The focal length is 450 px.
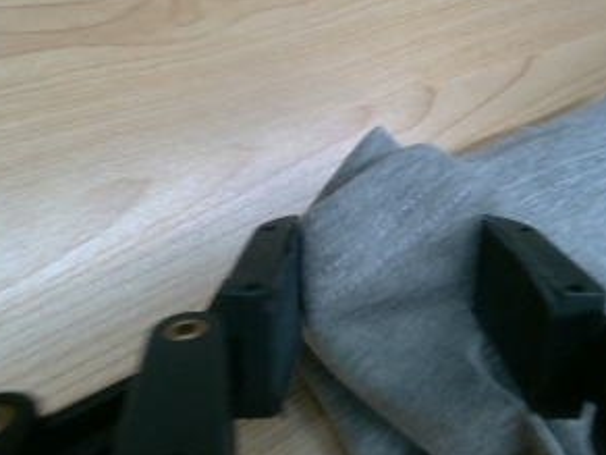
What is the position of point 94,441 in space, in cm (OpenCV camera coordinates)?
(-2.9, 3.0, 6.5)

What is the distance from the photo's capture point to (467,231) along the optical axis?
3.78 inches

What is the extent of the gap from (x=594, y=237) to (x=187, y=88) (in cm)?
13.6

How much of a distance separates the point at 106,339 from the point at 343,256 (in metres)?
0.069

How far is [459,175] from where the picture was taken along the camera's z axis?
0.098 metres

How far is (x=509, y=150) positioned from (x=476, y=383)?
8.4 cm

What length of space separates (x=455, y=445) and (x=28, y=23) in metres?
0.168

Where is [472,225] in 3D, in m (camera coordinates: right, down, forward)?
(0.037, 0.000, 0.096)

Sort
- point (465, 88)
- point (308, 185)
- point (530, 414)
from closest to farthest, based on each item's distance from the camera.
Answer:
1. point (530, 414)
2. point (308, 185)
3. point (465, 88)

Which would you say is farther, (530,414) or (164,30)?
(164,30)

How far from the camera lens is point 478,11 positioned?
20.6cm

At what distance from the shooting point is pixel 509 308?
8.1 centimetres

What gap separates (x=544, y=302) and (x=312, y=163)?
10.0 cm

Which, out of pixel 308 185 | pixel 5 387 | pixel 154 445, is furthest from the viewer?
pixel 308 185

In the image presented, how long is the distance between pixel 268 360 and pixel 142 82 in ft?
0.367

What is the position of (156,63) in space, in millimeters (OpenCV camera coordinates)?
(-48, -54, 154)

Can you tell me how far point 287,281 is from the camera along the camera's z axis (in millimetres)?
84

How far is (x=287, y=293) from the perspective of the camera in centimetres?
8.4

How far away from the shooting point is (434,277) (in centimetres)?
9.5

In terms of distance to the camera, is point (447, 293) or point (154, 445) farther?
point (447, 293)

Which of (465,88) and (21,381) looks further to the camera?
(465,88)

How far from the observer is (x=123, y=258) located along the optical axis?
130 millimetres

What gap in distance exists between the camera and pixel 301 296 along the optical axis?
0.096 metres
